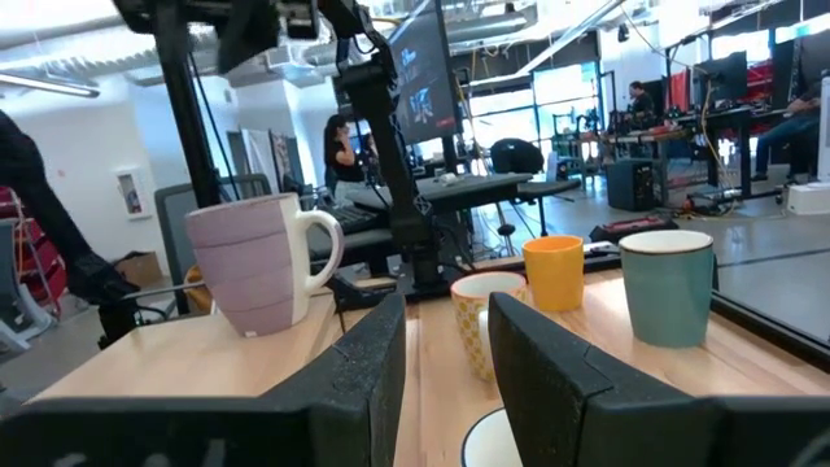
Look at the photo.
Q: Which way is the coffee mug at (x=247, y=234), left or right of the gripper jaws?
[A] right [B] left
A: B
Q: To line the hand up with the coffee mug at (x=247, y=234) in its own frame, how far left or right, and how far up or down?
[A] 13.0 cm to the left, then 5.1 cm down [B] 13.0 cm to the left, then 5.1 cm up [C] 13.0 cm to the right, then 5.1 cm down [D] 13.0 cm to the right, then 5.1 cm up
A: A
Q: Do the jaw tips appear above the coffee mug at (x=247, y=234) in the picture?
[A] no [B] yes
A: A
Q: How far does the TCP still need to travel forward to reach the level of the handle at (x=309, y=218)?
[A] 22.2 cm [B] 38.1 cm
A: A
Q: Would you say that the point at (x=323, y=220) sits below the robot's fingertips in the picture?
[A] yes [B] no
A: B
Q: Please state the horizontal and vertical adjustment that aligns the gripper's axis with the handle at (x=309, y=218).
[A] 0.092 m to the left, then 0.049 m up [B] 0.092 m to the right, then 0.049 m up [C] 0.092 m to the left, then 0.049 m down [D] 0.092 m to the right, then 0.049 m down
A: C
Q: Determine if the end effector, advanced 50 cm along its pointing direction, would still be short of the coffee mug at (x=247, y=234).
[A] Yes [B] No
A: B
